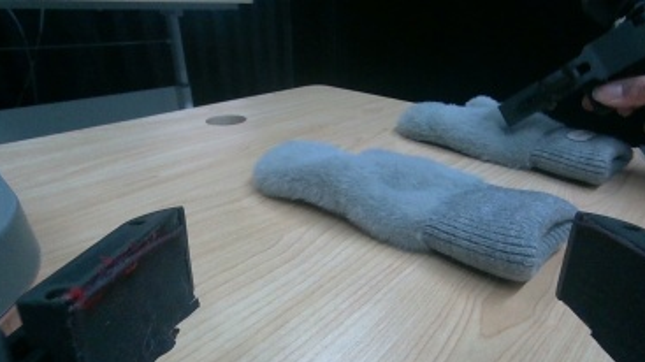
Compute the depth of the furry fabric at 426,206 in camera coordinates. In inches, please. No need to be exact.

Approximately 9 inches.

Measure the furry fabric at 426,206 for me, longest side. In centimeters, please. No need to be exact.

Approximately 21 centimeters.

